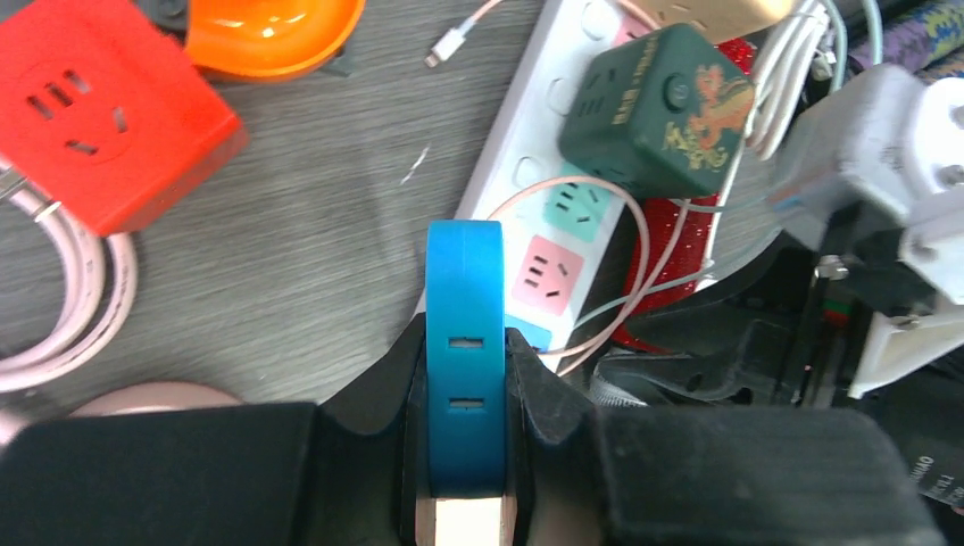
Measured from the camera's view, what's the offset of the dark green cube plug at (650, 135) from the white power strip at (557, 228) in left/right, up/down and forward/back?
right: 28mm, up: 31mm, back: 57mm
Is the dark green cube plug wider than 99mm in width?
nope
